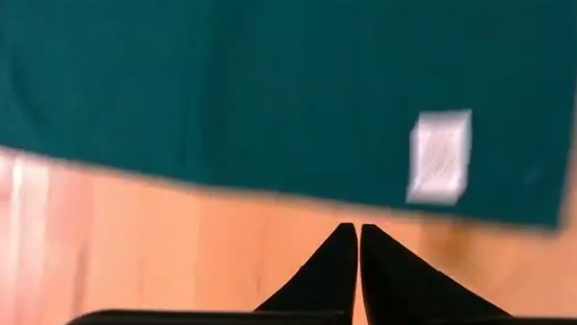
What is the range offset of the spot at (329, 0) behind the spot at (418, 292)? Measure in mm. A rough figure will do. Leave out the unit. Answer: 152
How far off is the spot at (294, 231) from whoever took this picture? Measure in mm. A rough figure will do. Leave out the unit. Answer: 216
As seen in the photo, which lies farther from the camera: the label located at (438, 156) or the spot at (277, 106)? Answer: spot at (277, 106)
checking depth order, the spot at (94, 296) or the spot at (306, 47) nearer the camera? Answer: spot at (306, 47)
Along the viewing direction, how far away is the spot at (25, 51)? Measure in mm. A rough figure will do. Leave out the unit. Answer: 324
